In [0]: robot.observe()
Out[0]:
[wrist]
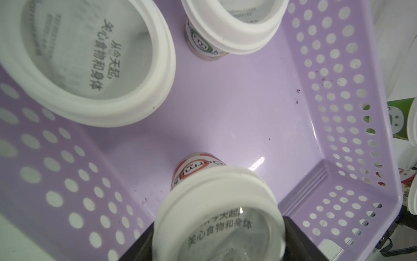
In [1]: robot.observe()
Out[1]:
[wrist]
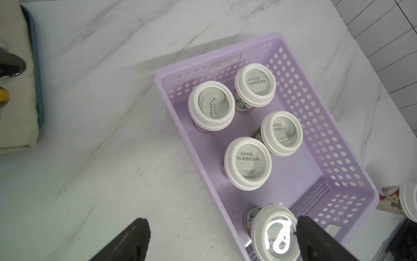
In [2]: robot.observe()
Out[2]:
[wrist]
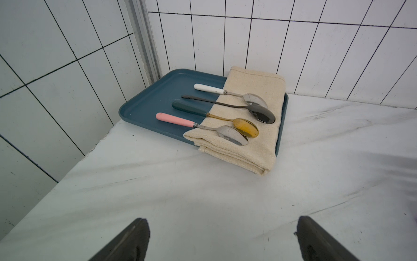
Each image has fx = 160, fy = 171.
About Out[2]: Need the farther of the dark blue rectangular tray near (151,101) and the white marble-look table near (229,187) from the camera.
the dark blue rectangular tray
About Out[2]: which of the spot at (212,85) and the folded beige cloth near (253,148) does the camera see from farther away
the spot at (212,85)
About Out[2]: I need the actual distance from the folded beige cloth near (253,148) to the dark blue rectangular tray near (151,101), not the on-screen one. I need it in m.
around 0.242 meters
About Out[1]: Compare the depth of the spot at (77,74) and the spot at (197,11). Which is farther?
the spot at (197,11)
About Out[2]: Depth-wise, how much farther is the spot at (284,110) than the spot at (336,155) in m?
around 0.065 meters
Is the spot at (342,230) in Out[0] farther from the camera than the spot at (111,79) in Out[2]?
no
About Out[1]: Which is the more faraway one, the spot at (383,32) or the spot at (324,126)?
the spot at (383,32)
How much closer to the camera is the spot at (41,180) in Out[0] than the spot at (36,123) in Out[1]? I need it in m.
0.140 meters
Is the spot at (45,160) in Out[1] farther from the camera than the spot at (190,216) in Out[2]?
yes
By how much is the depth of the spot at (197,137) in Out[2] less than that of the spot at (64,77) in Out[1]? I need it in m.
0.042 meters
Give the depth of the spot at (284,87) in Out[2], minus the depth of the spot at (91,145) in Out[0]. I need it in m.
0.198 meters
